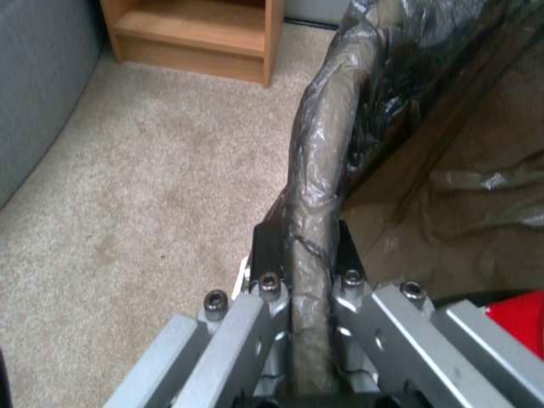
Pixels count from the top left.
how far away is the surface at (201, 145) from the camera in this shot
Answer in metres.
0.567 metres
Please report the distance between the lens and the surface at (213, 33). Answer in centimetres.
69.9 centimetres
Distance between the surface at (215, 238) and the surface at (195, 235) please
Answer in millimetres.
34 millimetres
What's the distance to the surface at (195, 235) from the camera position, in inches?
17.9 inches
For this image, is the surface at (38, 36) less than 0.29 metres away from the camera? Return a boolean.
False
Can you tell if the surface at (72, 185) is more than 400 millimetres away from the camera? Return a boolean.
True
